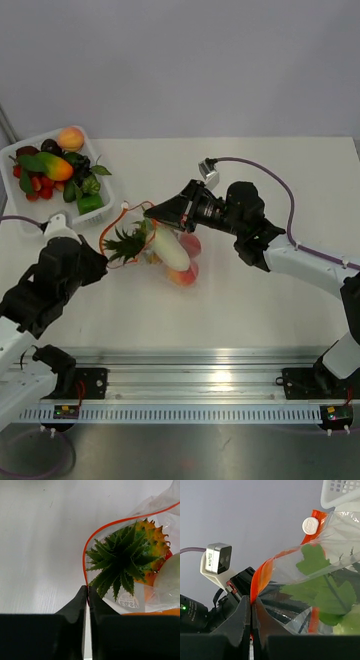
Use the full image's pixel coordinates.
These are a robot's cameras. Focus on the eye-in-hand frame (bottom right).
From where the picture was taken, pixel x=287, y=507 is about 0.628 meters away.
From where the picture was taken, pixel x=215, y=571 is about 0.293 meters away.
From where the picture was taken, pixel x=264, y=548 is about 0.681 meters away.
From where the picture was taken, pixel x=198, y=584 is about 0.703 meters away.
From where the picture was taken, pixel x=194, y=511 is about 0.586 meters away.
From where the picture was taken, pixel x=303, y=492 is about 0.614 meters away.
